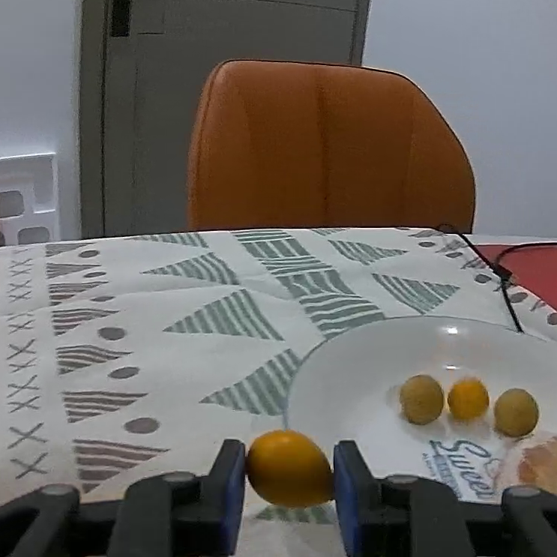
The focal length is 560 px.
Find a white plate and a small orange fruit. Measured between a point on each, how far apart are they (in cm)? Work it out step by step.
White plate: pixel (343, 361), depth ≈ 30.7 cm
Small orange fruit: pixel (291, 479), depth ≈ 14.0 cm
Offset in the image plane ≈ 3.4 cm
Depth offset = 30.7 − 14.0 = 16.7 cm
Total distance = √(offset in the image plane² + depth offset²) = √(3.4² + 16.7²) = 17.0 cm
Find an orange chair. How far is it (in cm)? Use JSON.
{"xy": [328, 151], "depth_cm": 82.2}
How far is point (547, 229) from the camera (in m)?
1.074
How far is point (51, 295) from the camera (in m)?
0.392
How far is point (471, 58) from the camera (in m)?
1.203
